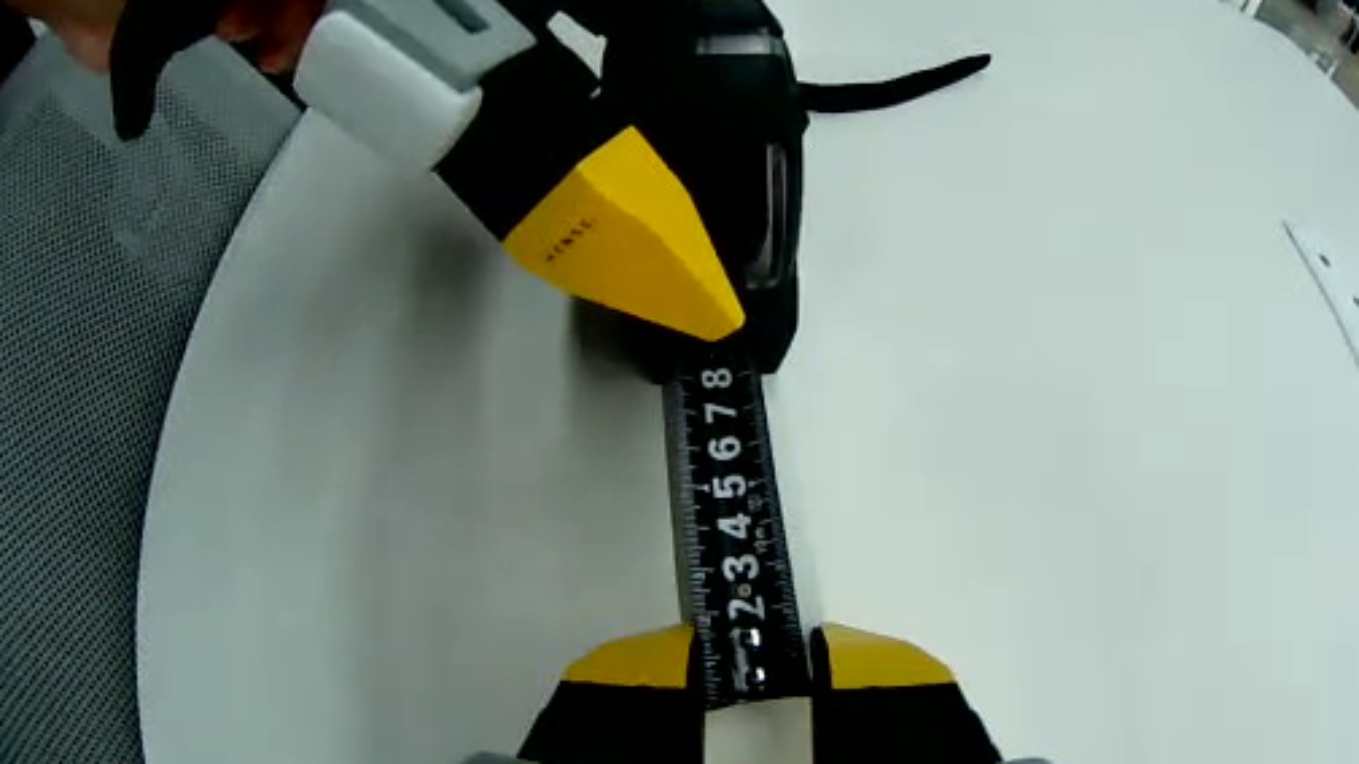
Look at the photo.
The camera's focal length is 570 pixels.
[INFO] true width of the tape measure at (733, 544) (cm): 2.3
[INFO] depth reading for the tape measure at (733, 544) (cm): 11.7
